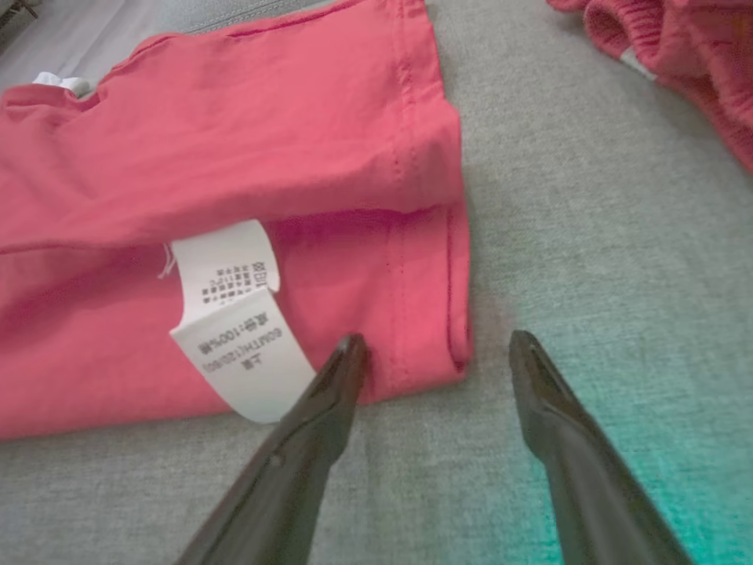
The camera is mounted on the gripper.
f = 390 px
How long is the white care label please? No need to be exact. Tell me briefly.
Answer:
Somewhere around 56 mm.
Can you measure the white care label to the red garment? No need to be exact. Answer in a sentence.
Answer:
My estimate is 140 mm.
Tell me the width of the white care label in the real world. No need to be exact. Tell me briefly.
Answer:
Roughly 25 mm.
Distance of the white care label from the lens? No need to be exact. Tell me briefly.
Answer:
Around 92 mm.
